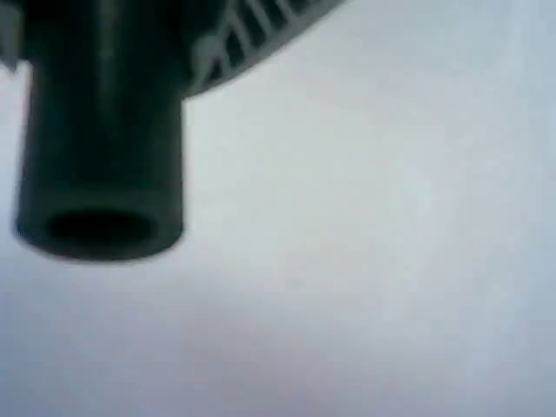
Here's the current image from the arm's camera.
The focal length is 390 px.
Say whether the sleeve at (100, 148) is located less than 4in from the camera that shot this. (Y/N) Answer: Y
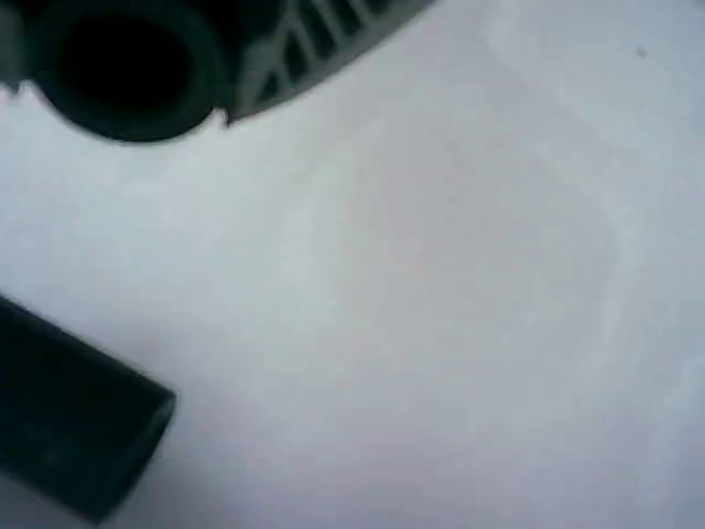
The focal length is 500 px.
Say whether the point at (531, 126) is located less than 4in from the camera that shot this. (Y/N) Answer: N
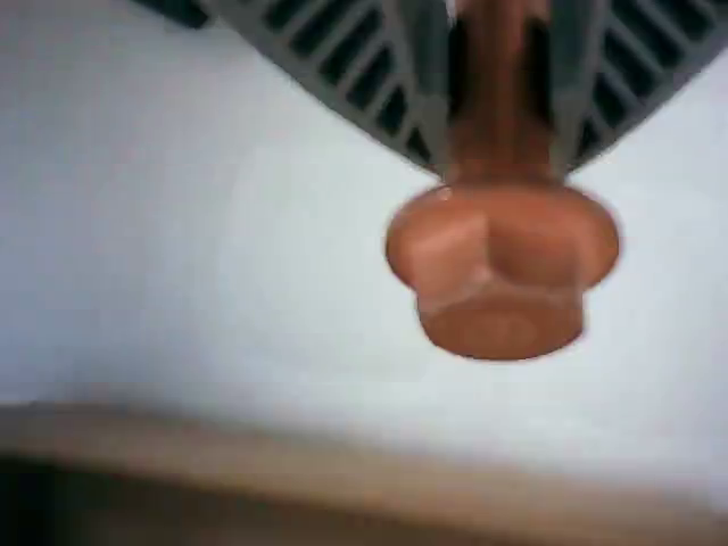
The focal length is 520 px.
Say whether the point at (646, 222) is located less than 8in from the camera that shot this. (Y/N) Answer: N
